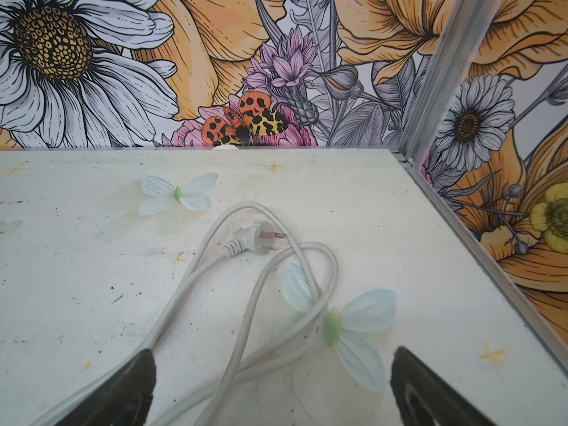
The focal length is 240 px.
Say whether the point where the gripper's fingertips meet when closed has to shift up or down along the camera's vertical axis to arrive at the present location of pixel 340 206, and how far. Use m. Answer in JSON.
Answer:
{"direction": "up", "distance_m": 0.061}

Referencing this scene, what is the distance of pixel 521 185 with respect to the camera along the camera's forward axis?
0.967ft

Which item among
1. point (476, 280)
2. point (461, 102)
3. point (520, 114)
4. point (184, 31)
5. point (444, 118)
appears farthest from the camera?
point (444, 118)

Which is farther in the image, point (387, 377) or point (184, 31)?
point (184, 31)

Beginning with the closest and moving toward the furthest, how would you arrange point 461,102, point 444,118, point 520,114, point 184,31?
point 520,114 → point 184,31 → point 461,102 → point 444,118

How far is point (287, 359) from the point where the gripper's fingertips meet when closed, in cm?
9.5

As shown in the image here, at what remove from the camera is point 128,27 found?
0.328 m

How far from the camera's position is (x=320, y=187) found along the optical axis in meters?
0.337

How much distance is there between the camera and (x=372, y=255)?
253 mm

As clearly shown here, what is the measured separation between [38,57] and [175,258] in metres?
0.364

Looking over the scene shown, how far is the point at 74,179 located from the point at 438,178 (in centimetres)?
56.5

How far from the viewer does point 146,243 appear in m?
0.247

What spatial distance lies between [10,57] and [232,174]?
1.150ft

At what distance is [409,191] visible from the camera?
0.340 meters

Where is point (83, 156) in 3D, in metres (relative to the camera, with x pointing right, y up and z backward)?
(-0.316, 0.082, -0.365)

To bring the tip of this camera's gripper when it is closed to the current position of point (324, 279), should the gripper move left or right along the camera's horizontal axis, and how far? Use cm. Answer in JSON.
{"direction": "right", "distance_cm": 4.3}

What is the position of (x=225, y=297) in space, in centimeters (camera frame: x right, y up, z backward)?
(-5.3, -7.1, -20.7)

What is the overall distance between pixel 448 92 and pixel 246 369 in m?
0.456

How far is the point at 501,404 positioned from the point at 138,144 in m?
0.549

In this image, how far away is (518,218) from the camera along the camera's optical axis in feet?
0.973

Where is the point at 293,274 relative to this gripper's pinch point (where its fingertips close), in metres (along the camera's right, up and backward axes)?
(0.013, -0.001, -0.137)

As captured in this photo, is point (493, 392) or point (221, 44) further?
point (221, 44)

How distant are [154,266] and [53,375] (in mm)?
99

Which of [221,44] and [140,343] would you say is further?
[221,44]

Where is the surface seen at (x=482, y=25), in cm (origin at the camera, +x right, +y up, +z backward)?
(26.1, 23.1, -34.1)

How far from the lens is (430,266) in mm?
249

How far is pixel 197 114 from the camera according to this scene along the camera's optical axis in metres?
0.409
